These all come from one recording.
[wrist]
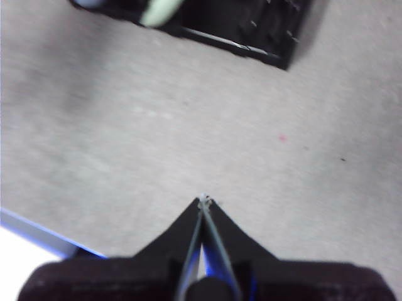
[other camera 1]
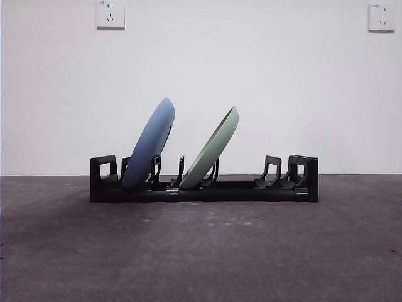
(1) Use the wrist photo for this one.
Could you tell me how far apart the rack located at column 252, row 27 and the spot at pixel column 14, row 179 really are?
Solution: 17.2 inches.
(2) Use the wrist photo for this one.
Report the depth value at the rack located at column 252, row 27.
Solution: 17.3 inches.
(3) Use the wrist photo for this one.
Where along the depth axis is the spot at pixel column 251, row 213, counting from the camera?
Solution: 15.8 inches.
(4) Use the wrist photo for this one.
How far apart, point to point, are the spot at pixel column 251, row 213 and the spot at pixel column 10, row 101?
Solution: 17.0 inches.
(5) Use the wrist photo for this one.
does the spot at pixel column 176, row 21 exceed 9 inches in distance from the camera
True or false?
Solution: True.
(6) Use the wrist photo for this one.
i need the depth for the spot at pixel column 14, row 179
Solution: 17.4 inches.
